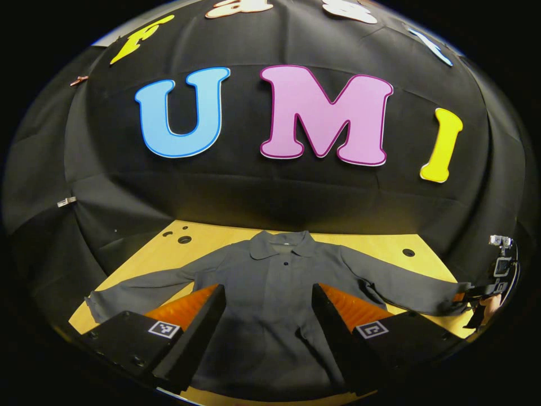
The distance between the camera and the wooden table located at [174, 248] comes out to 0.551 metres.
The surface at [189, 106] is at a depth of 0.410 metres.
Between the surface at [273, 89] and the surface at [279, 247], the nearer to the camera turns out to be the surface at [273, 89].
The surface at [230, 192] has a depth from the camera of 0.568 metres.
